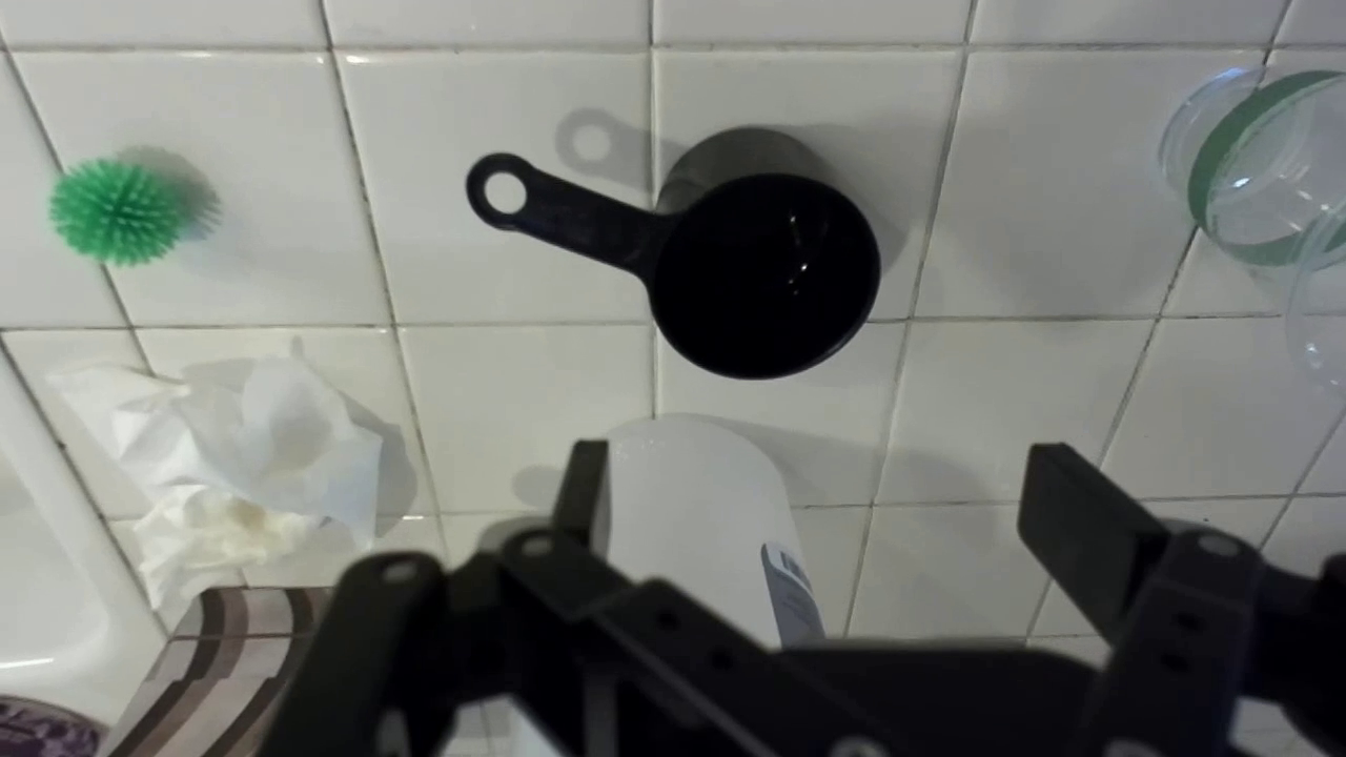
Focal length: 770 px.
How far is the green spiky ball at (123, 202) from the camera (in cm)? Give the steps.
Real span ≈ 3.7 cm
Opposite edges: (101, 262), (138, 164)
Span in pixels = sqrt((138 - 101)^2 + (262 - 164)^2) = 105 px
Distance = focal length * real span / span in pixels = 770 * 3.7 / 105 = 27.1 cm
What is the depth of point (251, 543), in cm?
34.2
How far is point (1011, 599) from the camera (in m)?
0.44
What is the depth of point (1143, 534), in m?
0.12
